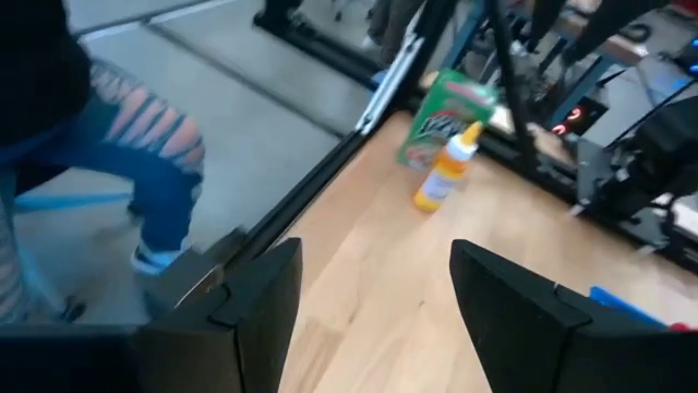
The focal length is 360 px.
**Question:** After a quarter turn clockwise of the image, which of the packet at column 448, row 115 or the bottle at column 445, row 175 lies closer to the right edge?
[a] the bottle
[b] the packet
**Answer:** b

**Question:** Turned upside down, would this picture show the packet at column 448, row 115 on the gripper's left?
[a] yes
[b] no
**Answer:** a

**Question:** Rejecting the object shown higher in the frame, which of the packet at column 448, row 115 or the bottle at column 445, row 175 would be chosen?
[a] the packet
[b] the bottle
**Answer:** b

